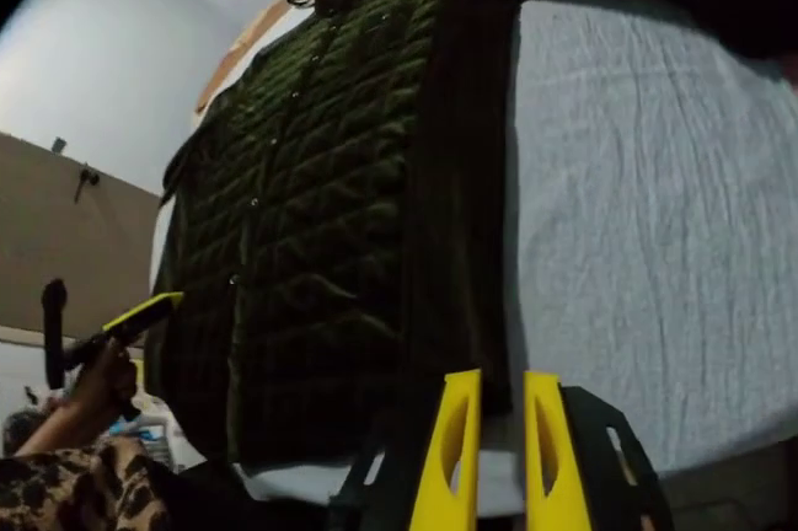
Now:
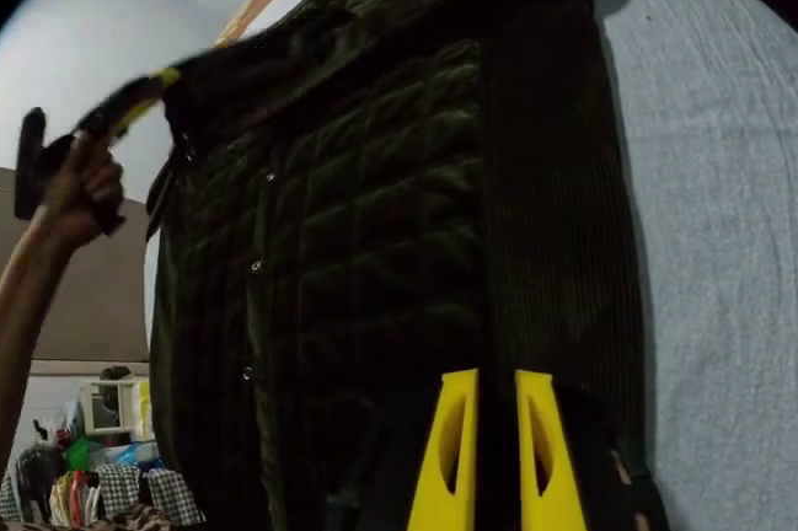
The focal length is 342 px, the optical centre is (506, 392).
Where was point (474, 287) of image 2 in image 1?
[397, 189]
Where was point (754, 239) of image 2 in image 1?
[601, 140]
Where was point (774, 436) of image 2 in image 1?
[622, 271]
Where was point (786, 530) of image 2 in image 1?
[651, 356]
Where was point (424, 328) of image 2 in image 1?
[362, 220]
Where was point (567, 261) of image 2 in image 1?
[458, 165]
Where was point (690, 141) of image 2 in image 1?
[561, 90]
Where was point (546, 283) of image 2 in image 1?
[443, 180]
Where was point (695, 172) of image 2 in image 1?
[560, 107]
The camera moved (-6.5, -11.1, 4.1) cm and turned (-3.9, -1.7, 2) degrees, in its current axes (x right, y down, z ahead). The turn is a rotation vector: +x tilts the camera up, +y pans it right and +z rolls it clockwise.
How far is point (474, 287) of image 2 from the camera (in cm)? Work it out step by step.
Same point in image 1: (397, 189)
Lens distortion: too large to triangulate
Depth ≈ 18.1 cm
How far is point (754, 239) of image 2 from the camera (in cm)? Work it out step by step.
Same point in image 1: (601, 140)
Lens distortion: too large to triangulate
Depth ≈ 14.3 cm
